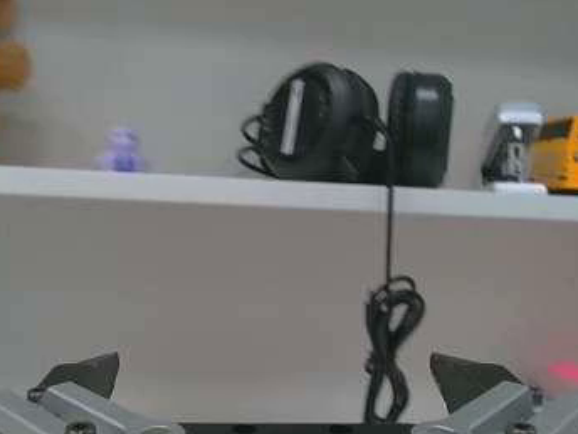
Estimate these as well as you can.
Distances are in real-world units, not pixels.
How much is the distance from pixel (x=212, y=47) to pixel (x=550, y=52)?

0.394 m

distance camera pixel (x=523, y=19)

0.774 m

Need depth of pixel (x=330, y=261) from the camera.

0.716 m

